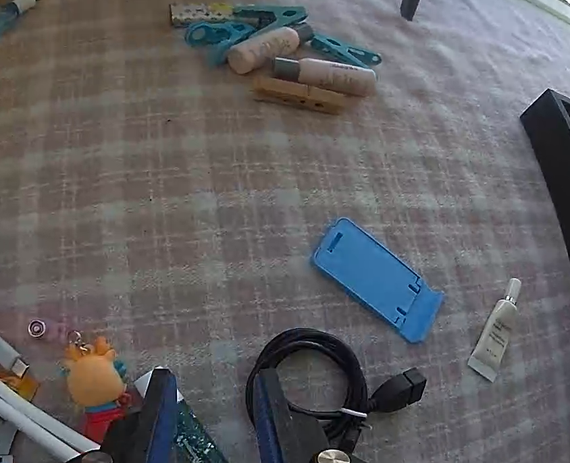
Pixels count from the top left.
Need to know the nearer one: the point at (x=34, y=186) or the point at (x=392, y=129). Reply in plain English. Answer: Between the point at (x=392, y=129) and the point at (x=34, y=186), the nearer to the camera turns out to be the point at (x=34, y=186).
what is distance of the point at (x=296, y=102) to the camera
(in centimetres) Reply in plain English. Answer: From the viewpoint of this photo, the point at (x=296, y=102) is 25 cm away.
Estimate the distance from the camera to the point at (x=505, y=396). (in centimetres) Reply in plain English. Answer: Measured from the camera, the point at (x=505, y=396) is 22 cm away.
How far back from the lens is the point at (x=294, y=241)? (in centimetres) Reply in plain English. Answer: Looking through the camera, the point at (x=294, y=241) is about 21 cm away.
Find the depth of the point at (x=520, y=365). (in centimetres) Reply in plain English. Answer: The point at (x=520, y=365) sits 23 cm from the camera.
